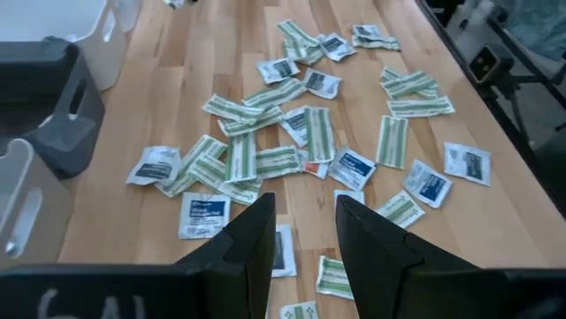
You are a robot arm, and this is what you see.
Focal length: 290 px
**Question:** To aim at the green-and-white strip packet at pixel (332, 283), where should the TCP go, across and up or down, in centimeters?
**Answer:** 3.4cm right; 14.3cm down

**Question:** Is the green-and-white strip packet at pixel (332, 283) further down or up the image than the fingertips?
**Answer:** Down

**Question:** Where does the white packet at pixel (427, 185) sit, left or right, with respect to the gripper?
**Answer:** Right

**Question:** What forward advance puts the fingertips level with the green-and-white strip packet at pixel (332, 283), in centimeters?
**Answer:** 11.6cm

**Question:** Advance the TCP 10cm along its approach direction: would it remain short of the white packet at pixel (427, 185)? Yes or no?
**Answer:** Yes

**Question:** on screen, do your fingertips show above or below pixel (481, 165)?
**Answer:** Below

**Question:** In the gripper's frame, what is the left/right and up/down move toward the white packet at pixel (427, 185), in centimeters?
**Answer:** 15.7cm right; 8.5cm down

